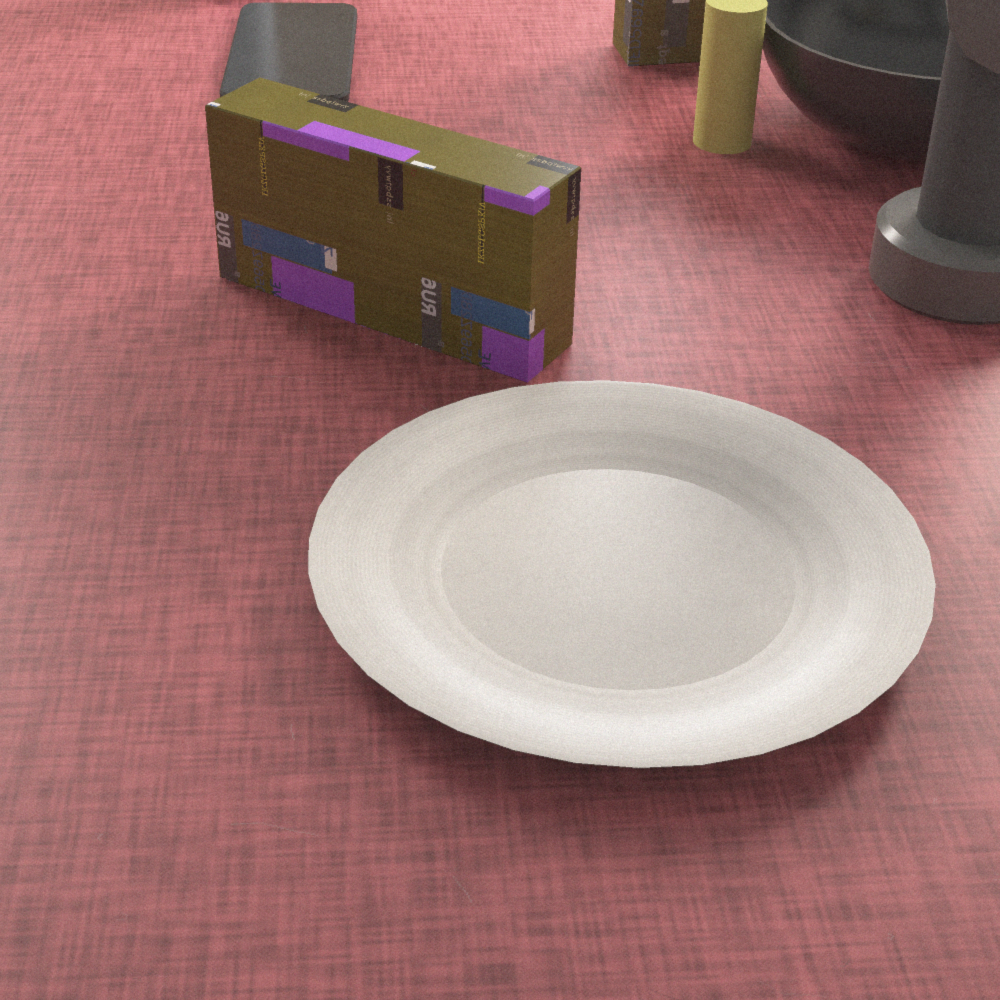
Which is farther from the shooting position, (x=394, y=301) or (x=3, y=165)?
(x=3, y=165)

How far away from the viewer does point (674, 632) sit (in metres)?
0.63

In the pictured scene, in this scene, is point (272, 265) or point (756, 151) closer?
point (272, 265)

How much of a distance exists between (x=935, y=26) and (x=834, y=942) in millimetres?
707

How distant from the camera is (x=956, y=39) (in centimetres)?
74.9

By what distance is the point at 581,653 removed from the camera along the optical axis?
24.28 inches

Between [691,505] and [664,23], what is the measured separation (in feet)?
1.59

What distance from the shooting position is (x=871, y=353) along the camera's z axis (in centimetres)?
80.0

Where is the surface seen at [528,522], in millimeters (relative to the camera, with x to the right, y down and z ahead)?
(11, 9, 680)

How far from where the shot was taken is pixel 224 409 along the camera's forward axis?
2.461 ft

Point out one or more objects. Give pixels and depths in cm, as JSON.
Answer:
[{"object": "box", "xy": [396, 225], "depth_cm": 76.7}, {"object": "cylinder", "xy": [729, 75], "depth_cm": 95.0}]

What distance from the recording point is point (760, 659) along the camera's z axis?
61.4 cm

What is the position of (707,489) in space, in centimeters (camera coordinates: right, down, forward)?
(8.6, -0.4, 70.1)

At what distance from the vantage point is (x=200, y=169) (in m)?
0.95

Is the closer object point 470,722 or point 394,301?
point 470,722

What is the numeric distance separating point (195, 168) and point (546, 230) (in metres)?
0.29

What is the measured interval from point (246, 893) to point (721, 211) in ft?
1.70

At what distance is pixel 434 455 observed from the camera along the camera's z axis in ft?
2.31
